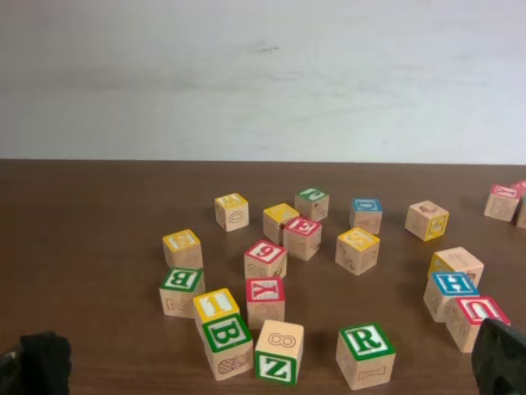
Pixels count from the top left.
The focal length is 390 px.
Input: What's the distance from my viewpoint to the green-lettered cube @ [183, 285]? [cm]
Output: 32.9 cm
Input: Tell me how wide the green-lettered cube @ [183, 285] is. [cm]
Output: 3.5 cm
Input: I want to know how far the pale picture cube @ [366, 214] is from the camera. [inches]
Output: 16.8 in
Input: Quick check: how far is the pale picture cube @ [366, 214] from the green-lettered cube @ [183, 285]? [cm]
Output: 21.6 cm
